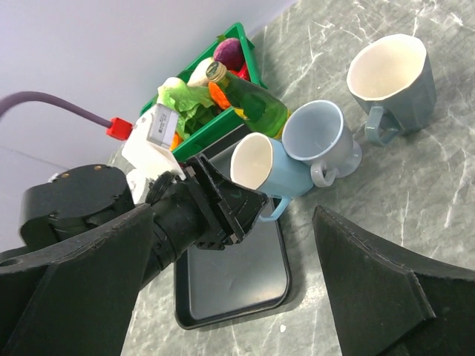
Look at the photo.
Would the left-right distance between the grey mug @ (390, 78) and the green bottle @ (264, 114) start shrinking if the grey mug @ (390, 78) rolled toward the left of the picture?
yes

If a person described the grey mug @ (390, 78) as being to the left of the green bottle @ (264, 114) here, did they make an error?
yes

